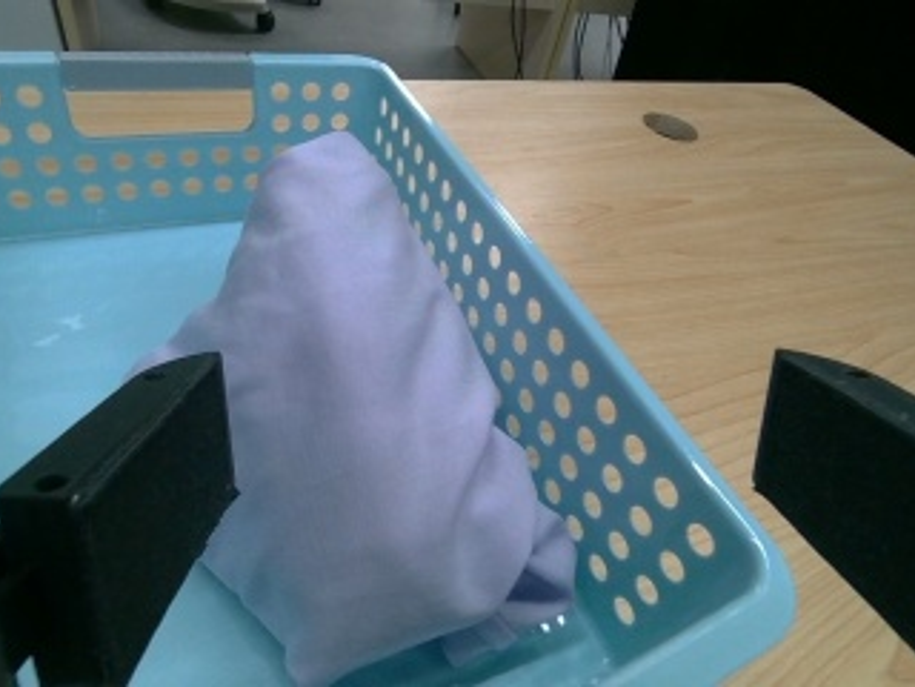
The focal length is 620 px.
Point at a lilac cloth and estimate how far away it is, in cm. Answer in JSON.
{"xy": [390, 542], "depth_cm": 15.2}
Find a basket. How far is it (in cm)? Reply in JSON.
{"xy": [27, 233], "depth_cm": 29.0}
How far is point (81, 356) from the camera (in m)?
0.253
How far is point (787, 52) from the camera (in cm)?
111.7
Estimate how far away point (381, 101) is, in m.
0.308
